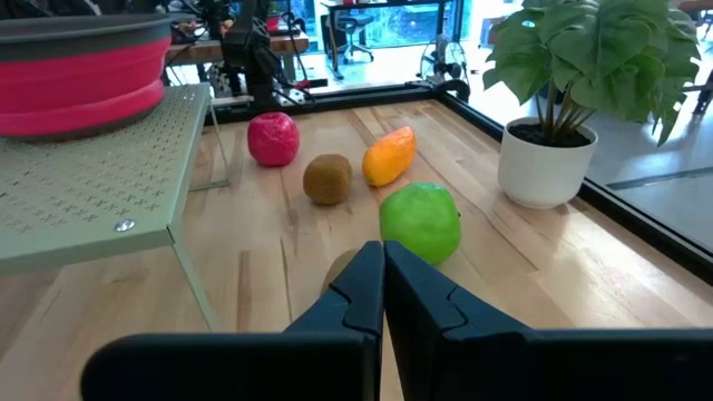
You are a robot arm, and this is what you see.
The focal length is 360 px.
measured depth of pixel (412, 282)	7.8 cm
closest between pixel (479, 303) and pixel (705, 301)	Pixel (479, 303)
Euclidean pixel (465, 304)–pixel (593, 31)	31.3 cm
